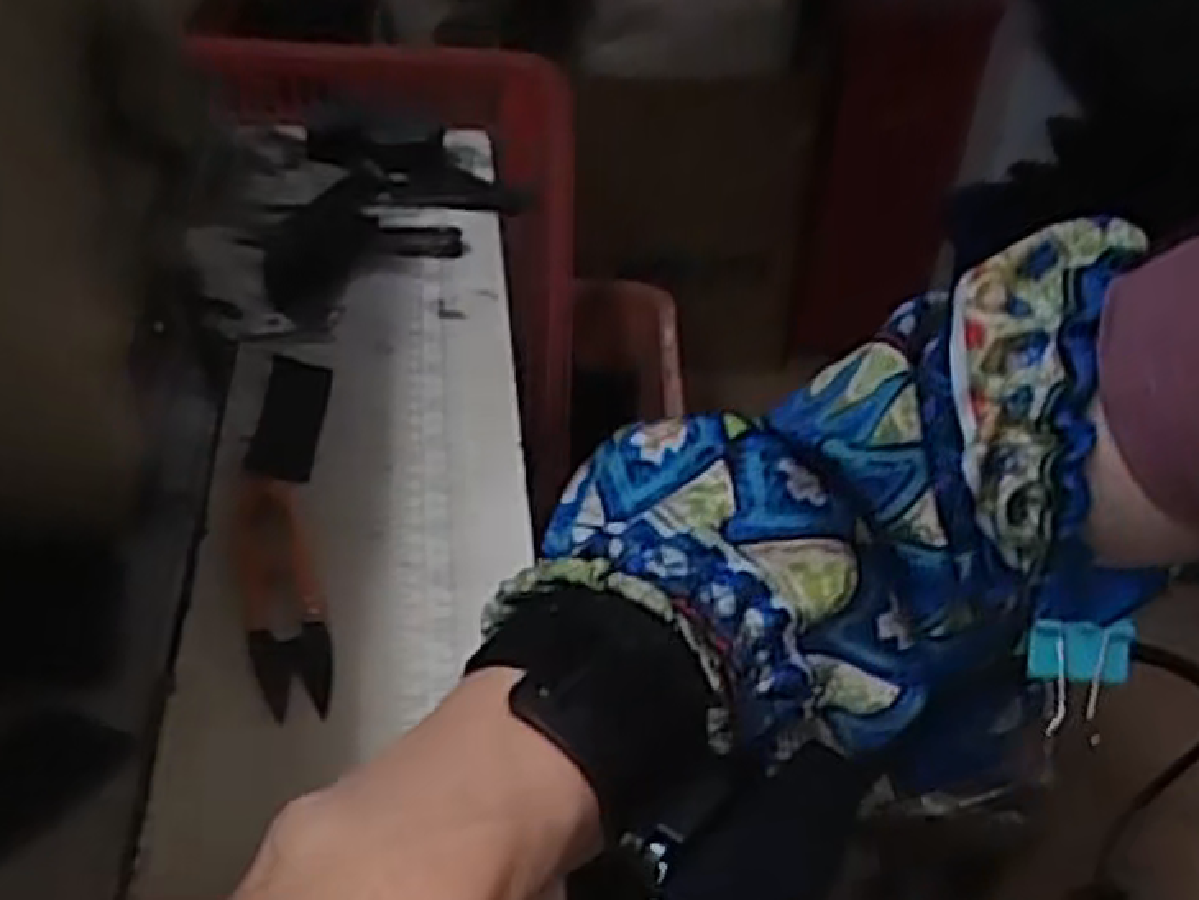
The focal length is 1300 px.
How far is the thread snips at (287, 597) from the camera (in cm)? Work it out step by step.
Opposite edges: (243, 474), (286, 718)
True span ~ 7.8 cm
Span in the image = sqrt((286 - 243)**2 + (718 - 474)**2) = 248 px
Distance from the camera = focal length * true span / span in the image = 1300 * 7.8 / 248 = 40.9 cm
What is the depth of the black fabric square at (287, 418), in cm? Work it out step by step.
Opposite edges: (304, 361), (274, 479)
True span ~ 4.6 cm
Span in the image = sqrt((304 - 274)**2 + (479 - 361)**2) = 122 px
Distance from the camera = focal length * true span / span in the image = 1300 * 4.6 / 122 = 49.0 cm
